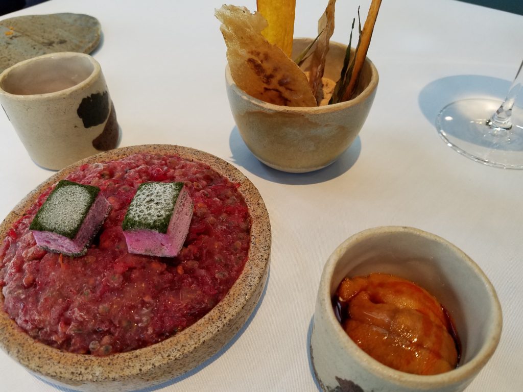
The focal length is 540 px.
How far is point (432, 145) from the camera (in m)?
0.440
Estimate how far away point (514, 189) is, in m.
0.399
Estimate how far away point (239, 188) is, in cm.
34.2
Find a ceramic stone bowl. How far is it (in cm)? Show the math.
Location: (303, 124)
Endpoints: (243, 139), (375, 93)
Apparent span = sqrt((375 - 243)^2 + (139 - 93)^2) = 140 px
True span: about 9.4 cm
Distance from the camera = focal length * true span / apparent span = 540 * 9.4 / 140 = 36.3 cm
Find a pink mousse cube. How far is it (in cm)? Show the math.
Location: (70, 218)
Endpoints: (42, 246), (98, 188)
Apparent span = sqrt((98 - 42)^2 + (246 - 188)^2) = 81 px
True span: about 4.4 cm
Distance from the camera = focal length * true span / apparent span = 540 * 4.4 / 81 = 29.3 cm
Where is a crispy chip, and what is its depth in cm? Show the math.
Location: (261, 60)
Endpoints: (218, 9), (298, 105)
Apparent span = sqrt((298 - 218)^2 + (105 - 9)^2) = 125 px
True span: about 7.9 cm
Distance from the camera = focal length * true span / apparent span = 540 * 7.9 / 125 = 34.1 cm
